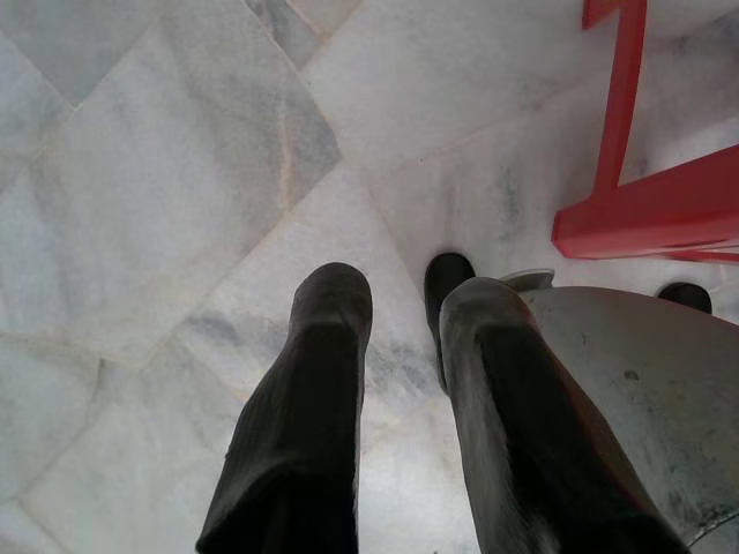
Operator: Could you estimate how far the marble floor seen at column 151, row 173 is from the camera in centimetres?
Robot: 66.1 centimetres
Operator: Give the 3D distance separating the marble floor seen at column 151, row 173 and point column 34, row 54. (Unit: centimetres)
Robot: 23.7 centimetres
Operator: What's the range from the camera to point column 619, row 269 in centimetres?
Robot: 61.0 centimetres
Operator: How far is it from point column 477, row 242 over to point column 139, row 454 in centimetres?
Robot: 58.2 centimetres
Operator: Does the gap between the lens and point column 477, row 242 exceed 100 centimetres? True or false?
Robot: False
